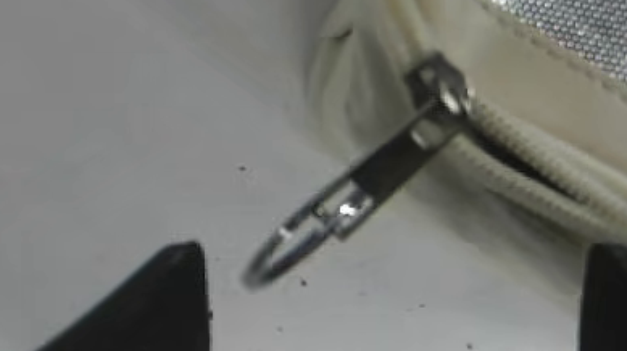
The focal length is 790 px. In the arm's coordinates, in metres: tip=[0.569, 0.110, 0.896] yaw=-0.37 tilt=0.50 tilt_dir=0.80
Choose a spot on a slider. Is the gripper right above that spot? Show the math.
Slider: pixel (435, 90)
Spot straight below the gripper: (297, 225)
Offset right in the picture ≈ 0.006 m
Offset up in the picture ≈ 0.031 m
Picture right, in the arm's axes = (cos(yaw), sin(yaw)) = (cos(-0.37), sin(-0.37)) = (0.932, -0.362)
Picture up, in the arm's axes = (-sin(yaw), cos(yaw)) = (0.362, 0.932)
Move = offset right × picture right + offset up × picture up = 0.006 × (0.932, -0.362) + 0.031 × (0.362, 0.932) = (0.017, 0.027) m
New position = tip + move = (0.569, 0.110) + (0.017, 0.027) = (0.586, 0.137) m
Distance to move = √(0.017² + 0.027²) = 0.032 m
Lined up (within 0.02 m)? 0.032 ≥ 0.02, so no
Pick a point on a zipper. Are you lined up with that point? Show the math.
Zipper: pixel (552, 181)
Spot straight below the gripper: (297, 225)
Offset right in the picture ≈ 0.025 m
Offset up in the picture ≈ 0.017 m
Picture right, in the arm's axes = (cos(yaw), sin(yaw)) = (cos(-0.37), sin(-0.37)) = (0.932, -0.362)
Picture up, in the arm's axes = (-sin(yaw), cos(yaw)) = (0.362, 0.932)
Move = offset right × picture right + offset up × picture up = 0.025 × (0.932, -0.362) + 0.017 × (0.362, 0.932) = (0.029, 0.007) m
New position = tip + move = (0.569, 0.110) + (0.029, 0.007) = (0.598, 0.117) m
Distance to move = √(0.029² + 0.007²) = 0.030 m
Lined up (within 0.02 m)? 0.030 ≥ 0.02, so no
